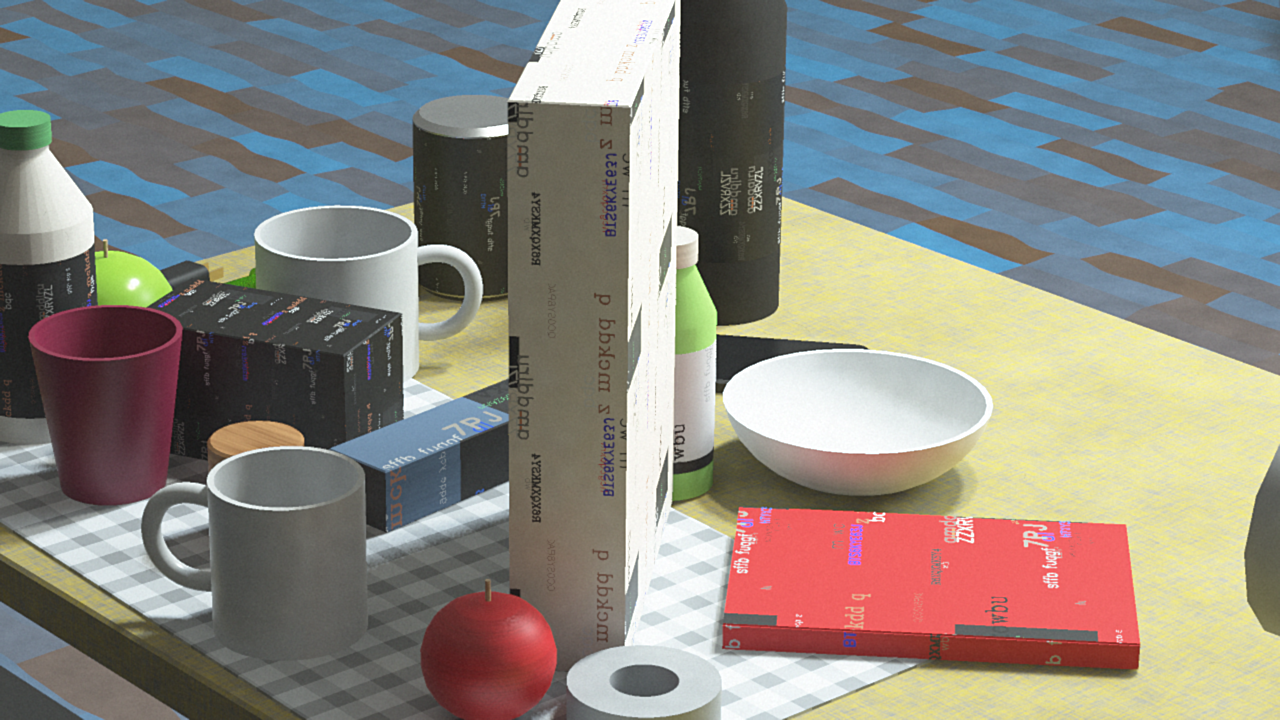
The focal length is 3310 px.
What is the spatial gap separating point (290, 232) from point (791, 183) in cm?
226.0

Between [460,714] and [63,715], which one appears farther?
[460,714]

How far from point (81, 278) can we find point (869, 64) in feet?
9.566

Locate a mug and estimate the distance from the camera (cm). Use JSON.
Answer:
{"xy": [276, 551], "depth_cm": 153.5}

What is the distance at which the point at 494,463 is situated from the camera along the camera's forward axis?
1.736 m

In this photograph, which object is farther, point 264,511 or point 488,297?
point 488,297

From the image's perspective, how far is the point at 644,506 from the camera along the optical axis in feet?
5.221

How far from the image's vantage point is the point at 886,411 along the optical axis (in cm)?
181.1

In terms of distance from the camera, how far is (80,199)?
1770 millimetres

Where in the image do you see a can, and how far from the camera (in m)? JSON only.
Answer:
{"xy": [462, 190], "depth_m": 1.968}

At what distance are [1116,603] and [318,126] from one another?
282.8 centimetres

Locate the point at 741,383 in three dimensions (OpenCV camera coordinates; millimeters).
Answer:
(55, 13, 1784)

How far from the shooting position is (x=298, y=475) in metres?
1.598

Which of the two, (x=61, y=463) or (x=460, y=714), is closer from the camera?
(x=460, y=714)

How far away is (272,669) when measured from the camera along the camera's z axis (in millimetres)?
1548

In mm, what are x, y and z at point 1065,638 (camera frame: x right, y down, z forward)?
(200, 131, 1557)

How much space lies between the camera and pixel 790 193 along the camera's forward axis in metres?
4.086

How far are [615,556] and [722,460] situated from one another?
10.58 inches

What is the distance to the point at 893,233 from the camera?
3955mm
